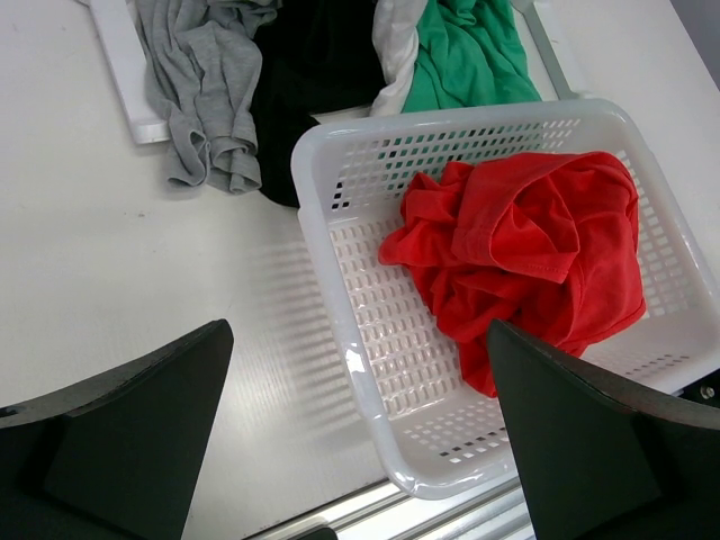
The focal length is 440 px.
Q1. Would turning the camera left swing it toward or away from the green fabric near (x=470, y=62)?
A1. away from

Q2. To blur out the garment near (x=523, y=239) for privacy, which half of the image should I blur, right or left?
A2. right

